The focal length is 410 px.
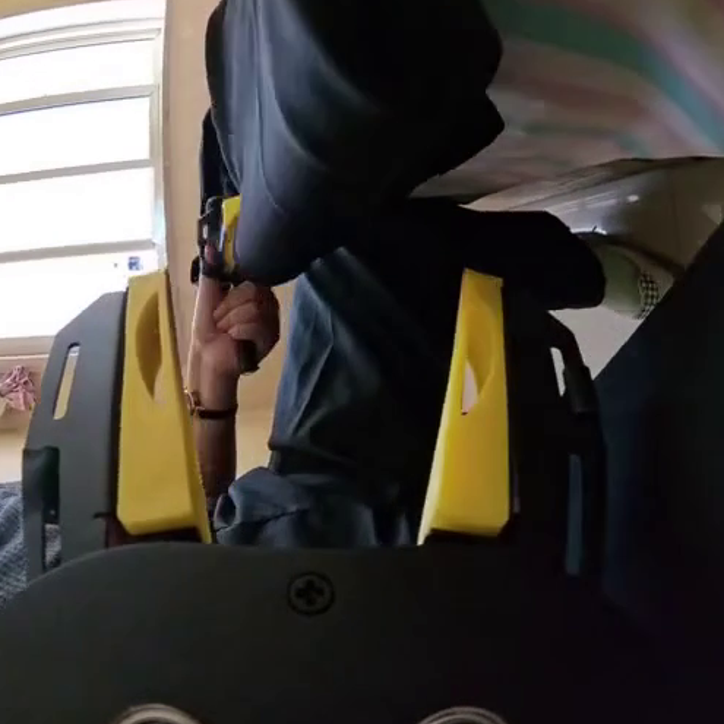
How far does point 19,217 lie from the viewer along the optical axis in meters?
1.496

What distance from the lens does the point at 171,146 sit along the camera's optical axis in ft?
5.072

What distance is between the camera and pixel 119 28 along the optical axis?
55.57 inches

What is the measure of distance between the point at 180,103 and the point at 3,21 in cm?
123.1

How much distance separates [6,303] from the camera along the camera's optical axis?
155.8cm

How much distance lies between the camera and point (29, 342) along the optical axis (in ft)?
5.240

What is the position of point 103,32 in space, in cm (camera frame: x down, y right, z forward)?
(-169.9, -136.2, 139.1)

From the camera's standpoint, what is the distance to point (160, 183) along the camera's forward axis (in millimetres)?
1585

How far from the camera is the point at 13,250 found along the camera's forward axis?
152.0 cm

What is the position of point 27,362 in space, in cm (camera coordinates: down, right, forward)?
(7.2, -154.3, 150.3)

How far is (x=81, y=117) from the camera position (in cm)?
149.1

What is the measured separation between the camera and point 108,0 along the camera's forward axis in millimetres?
1230

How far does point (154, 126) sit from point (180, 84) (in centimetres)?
25.2

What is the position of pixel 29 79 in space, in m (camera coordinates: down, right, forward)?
(-1.444, -1.783, 1.348)

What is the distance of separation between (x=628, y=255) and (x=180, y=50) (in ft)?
6.653
